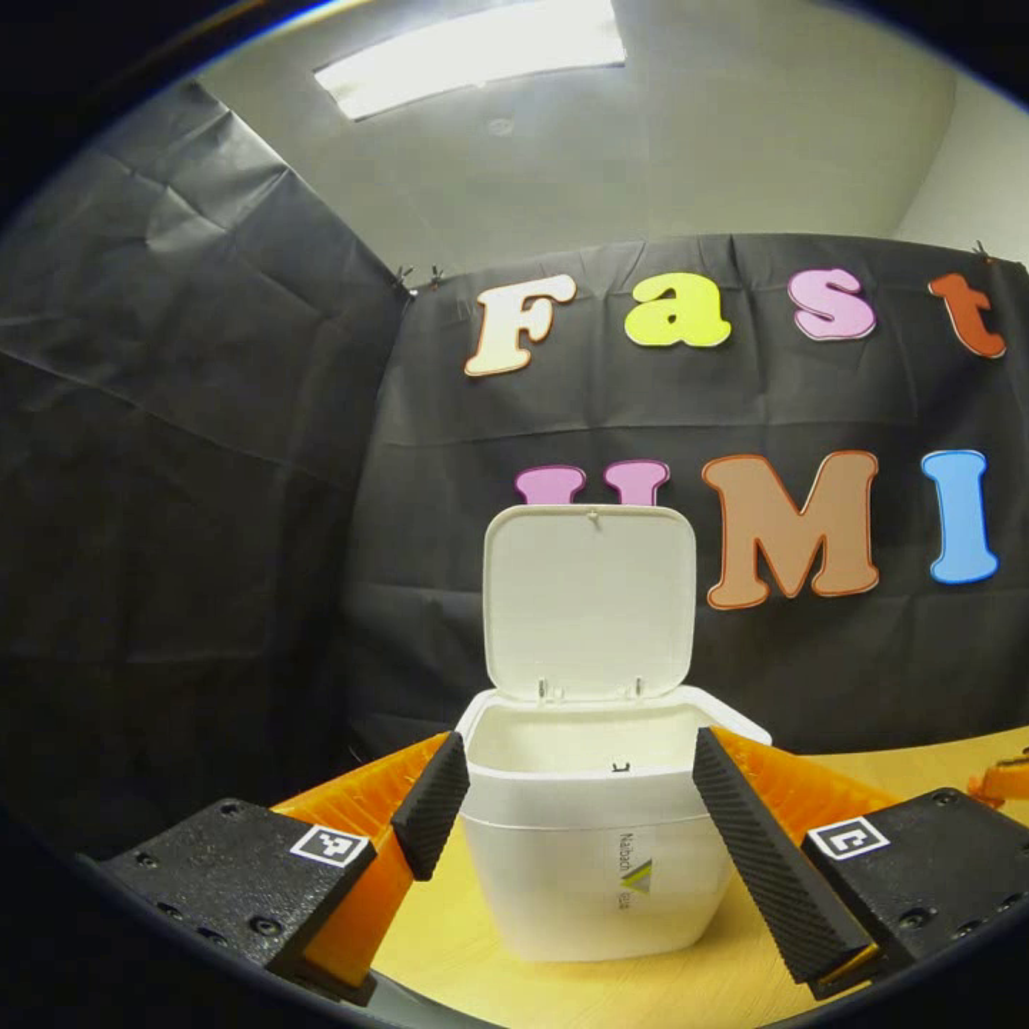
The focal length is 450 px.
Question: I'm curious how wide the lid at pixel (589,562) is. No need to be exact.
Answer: 19 cm.

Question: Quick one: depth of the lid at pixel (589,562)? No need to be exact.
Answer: 39 cm.

